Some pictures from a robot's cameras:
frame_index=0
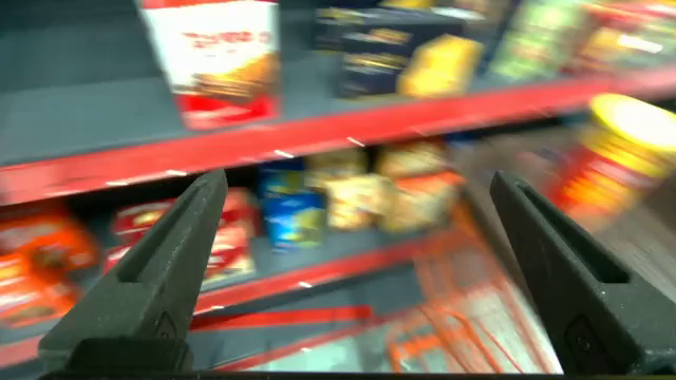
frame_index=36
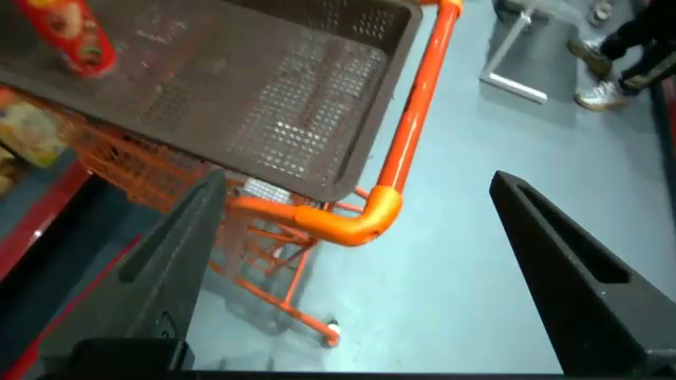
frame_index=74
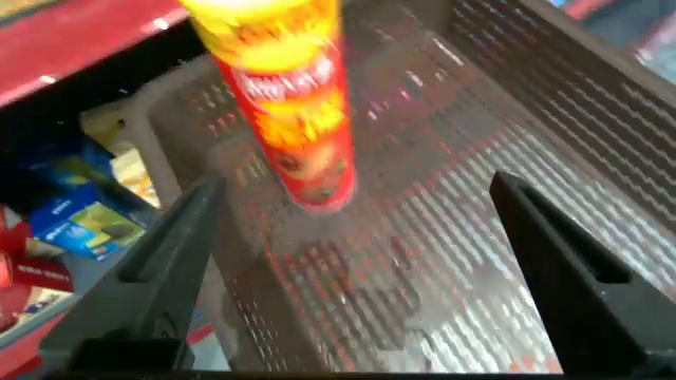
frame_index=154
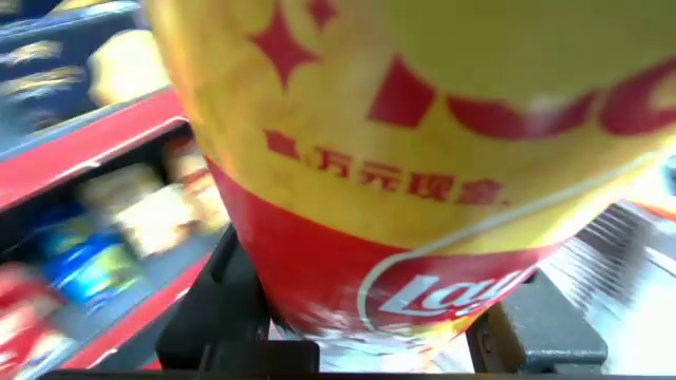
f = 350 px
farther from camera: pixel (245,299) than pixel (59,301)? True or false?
False
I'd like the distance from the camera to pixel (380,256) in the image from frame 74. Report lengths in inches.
11.6 inches
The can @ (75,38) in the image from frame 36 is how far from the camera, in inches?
16.9 inches
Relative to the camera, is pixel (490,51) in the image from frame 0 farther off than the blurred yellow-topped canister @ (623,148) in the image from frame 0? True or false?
True
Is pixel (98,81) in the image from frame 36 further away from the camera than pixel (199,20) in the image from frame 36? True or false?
False
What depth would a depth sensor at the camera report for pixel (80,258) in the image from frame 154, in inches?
24.0 inches
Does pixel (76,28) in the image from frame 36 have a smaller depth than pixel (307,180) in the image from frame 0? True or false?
True
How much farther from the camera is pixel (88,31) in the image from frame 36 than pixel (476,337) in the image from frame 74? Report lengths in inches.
6.7 inches
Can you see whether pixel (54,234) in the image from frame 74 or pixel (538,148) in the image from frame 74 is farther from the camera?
Pixel (54,234) in the image from frame 74
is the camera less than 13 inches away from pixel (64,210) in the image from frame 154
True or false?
False
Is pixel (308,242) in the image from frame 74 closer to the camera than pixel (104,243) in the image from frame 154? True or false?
True
